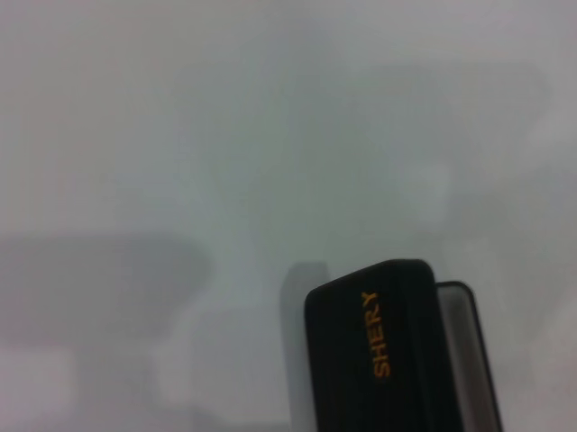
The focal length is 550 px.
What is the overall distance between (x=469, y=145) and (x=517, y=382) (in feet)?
0.392

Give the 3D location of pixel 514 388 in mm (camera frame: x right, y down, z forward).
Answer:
(106, 78, 254)

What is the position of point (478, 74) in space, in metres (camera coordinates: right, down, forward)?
(0.107, -0.079, 0.304)

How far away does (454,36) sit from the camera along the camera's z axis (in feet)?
1.017

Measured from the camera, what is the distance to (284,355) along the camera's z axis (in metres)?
0.250

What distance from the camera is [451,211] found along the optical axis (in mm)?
278

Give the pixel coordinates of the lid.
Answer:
[378,359]

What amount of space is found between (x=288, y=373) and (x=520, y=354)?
110 mm

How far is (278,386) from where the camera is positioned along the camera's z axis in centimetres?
24.6

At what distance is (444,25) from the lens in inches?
12.28

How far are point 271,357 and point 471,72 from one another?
188 millimetres

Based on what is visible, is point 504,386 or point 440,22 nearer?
point 504,386

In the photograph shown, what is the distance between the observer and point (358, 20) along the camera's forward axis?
308mm

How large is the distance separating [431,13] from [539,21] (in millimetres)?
64

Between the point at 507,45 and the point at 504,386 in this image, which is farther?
the point at 507,45

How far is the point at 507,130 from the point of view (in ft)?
0.965

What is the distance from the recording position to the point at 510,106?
29.9 cm
